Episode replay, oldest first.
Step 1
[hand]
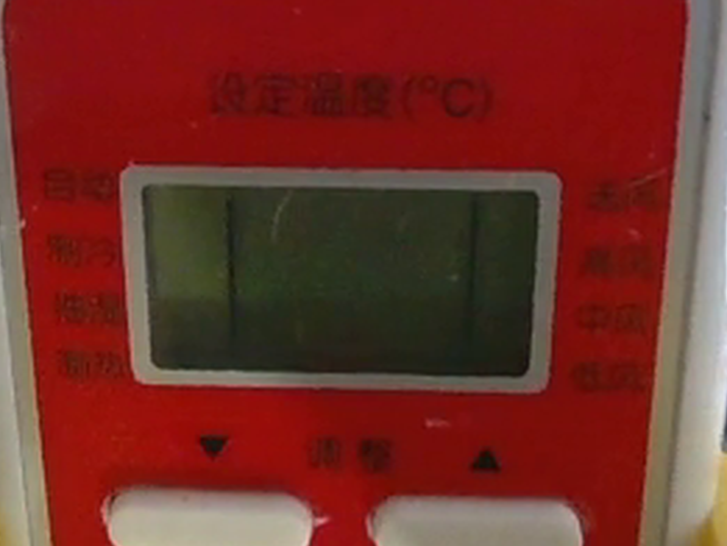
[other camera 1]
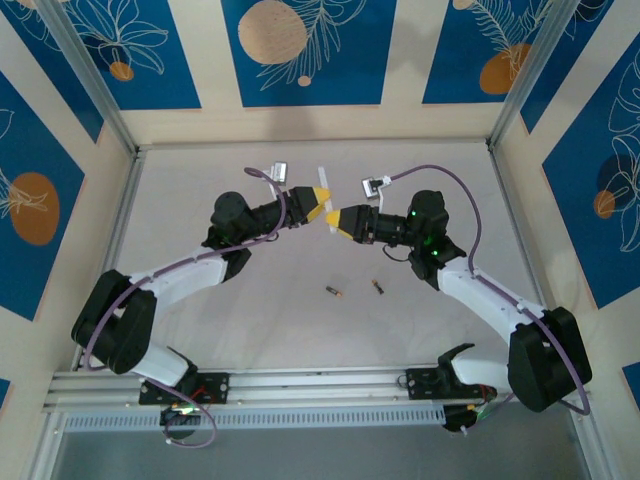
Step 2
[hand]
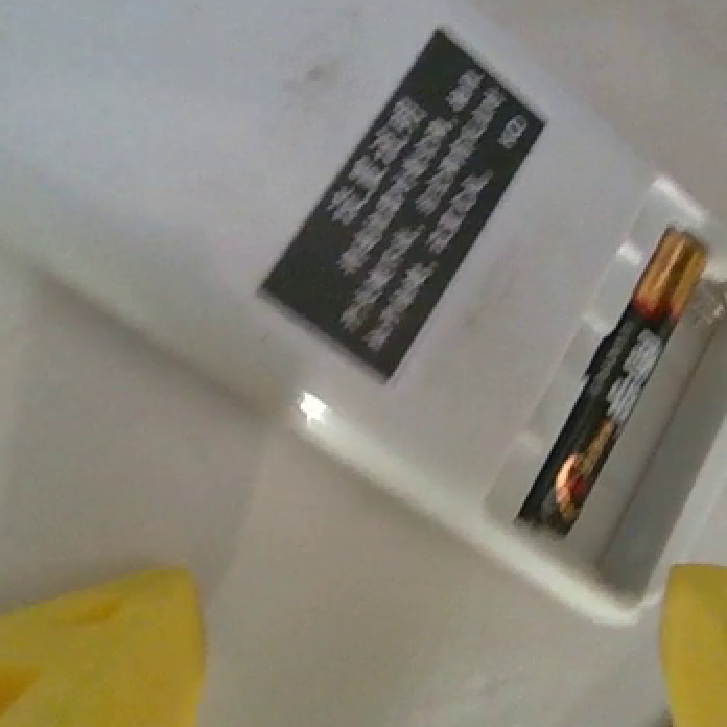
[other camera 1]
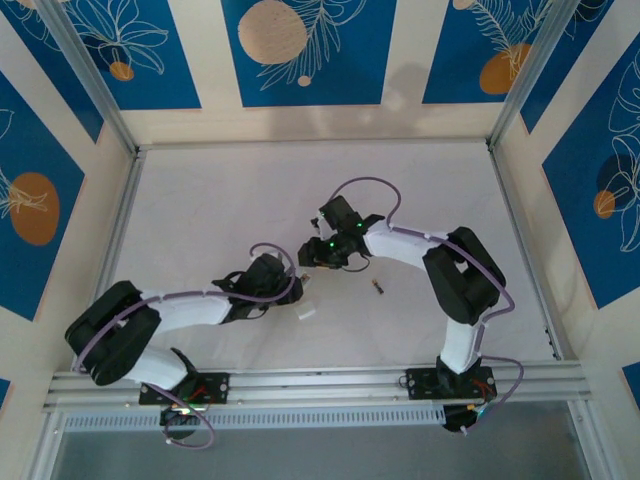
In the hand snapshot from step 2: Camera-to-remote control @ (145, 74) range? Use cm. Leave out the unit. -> 7.9
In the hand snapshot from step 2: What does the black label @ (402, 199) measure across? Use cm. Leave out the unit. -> 1.7
